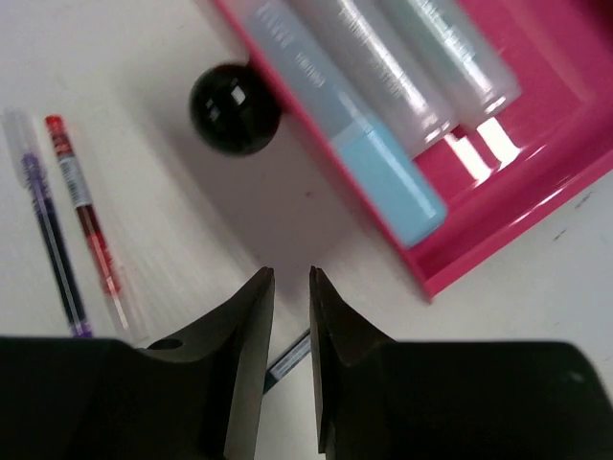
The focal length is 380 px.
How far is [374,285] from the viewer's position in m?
0.242

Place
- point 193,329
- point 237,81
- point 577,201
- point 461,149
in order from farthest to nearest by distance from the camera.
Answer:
point 577,201 → point 461,149 → point 237,81 → point 193,329

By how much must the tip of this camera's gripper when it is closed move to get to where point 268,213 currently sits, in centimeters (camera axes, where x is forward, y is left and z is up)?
(8.8, 1.8, 3.1)

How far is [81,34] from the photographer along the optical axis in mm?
237

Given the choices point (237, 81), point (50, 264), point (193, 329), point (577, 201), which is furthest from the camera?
point (577, 201)

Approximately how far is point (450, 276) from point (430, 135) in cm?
5.1

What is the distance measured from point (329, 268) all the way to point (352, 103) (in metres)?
0.129

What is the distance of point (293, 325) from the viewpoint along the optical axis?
22.9 centimetres

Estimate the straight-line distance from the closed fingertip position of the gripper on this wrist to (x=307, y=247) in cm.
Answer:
9.0

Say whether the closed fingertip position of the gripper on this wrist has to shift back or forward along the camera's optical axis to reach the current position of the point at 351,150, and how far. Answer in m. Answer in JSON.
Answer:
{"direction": "back", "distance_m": 0.025}

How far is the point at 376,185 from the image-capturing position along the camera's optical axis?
124 mm

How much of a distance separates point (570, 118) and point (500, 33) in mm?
41

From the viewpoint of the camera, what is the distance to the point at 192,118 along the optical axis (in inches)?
4.85

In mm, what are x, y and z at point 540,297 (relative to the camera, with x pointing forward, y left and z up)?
(260, -164, -43)

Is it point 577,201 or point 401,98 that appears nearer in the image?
point 401,98

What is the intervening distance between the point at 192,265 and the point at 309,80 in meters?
0.140

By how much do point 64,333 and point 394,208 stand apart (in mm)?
195

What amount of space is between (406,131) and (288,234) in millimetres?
122

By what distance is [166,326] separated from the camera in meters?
0.217

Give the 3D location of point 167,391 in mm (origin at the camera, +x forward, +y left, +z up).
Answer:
(49, 18, -20)

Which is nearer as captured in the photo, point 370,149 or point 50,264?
point 370,149

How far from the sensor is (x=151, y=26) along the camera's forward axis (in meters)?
0.245

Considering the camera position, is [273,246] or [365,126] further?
[273,246]

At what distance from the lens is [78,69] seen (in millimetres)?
233

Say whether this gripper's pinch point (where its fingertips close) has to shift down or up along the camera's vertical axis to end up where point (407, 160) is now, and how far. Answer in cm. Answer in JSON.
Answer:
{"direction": "up", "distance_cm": 4.2}

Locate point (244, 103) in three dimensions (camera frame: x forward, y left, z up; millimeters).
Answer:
(118, 20, 41)

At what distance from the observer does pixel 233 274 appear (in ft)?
0.748
